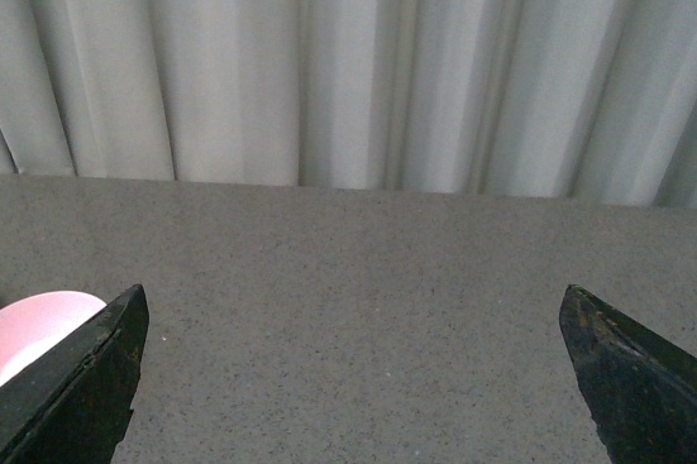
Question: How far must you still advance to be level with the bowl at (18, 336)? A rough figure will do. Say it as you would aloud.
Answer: twenty-three centimetres

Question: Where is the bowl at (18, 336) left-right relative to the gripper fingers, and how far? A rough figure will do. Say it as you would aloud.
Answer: twenty-six centimetres to the left

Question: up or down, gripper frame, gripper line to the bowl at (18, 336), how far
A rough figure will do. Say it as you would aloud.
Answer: twenty-six centimetres down

